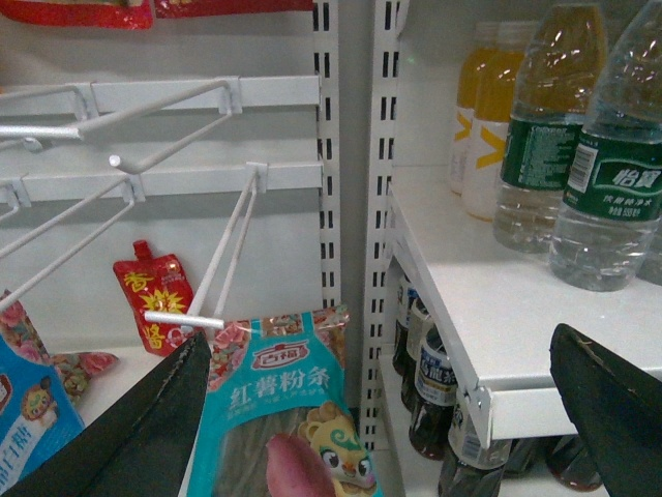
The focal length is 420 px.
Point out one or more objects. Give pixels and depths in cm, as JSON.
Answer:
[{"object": "red pouch", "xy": [153, 295], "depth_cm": 57.0}, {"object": "teal packet", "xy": [291, 415], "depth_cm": 45.5}]

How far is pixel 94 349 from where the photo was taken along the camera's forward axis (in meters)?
0.620

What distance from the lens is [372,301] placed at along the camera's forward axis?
647 millimetres

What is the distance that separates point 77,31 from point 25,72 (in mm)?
73

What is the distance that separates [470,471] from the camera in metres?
0.411

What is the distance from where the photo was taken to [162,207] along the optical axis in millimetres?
518

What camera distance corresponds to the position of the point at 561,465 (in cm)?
48.4

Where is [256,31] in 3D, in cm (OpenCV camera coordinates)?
(-9.3, -24.4, 43.6)

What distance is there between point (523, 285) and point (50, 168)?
0.524m

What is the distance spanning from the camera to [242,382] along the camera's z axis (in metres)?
0.523

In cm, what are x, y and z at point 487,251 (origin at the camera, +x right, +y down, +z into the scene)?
(13.3, -0.9, 38.1)

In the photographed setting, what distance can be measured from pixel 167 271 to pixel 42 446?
247 millimetres

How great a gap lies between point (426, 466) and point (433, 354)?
0.170 meters

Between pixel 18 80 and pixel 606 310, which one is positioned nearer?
pixel 606 310

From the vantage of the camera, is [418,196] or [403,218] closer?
[403,218]

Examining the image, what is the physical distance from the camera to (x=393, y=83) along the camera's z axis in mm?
484

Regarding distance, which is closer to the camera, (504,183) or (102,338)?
(504,183)

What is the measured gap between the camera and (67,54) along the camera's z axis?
0.420m
